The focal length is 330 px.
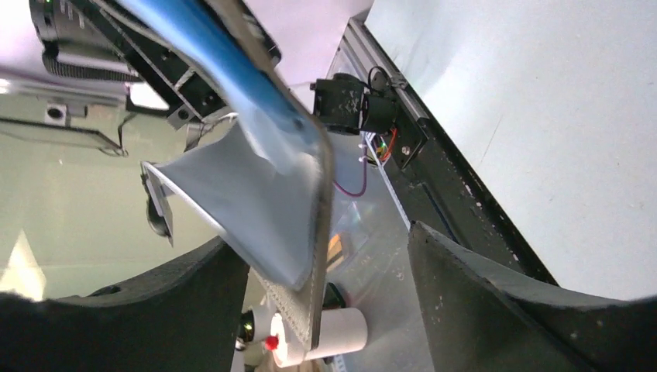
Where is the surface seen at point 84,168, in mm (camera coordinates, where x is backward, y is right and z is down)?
(-1175, -877, -67)

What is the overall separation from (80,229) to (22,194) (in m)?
0.244

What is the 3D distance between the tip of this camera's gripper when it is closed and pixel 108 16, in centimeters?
15.2

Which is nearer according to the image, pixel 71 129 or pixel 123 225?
pixel 71 129

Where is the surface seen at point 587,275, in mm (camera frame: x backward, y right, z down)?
(-301, 234, 80)

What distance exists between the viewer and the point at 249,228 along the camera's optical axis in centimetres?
11.1

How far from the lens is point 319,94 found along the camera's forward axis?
0.493 meters

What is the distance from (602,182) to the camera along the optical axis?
0.295 metres

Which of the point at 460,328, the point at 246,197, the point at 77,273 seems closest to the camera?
the point at 460,328

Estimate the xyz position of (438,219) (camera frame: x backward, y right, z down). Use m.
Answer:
(-0.466, 0.151, 0.045)

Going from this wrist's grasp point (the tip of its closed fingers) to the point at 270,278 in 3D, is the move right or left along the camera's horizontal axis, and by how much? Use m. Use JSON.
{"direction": "left", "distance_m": 0.019}

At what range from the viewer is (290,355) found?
1.780 feet

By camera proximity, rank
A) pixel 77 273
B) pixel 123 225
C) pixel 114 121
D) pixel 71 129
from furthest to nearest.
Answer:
pixel 77 273 > pixel 123 225 > pixel 114 121 > pixel 71 129

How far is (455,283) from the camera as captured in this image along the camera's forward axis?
9.3cm

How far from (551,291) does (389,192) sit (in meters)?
0.511

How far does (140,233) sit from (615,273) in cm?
164.1

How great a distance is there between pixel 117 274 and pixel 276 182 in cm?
188.9

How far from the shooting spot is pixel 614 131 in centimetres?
28.9

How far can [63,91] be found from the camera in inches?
27.56

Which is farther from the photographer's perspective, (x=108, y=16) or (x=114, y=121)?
(x=114, y=121)

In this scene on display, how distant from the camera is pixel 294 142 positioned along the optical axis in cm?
8.7

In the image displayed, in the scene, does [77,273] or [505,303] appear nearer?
[505,303]

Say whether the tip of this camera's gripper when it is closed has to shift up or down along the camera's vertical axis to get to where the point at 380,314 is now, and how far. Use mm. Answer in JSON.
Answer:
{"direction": "down", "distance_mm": 204}

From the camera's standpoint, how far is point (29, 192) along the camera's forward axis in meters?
1.191

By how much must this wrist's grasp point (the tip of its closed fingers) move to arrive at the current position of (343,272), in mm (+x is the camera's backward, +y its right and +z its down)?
(-556, 27, 162)

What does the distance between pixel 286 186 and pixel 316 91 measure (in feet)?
1.359

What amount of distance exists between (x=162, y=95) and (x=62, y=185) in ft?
4.412
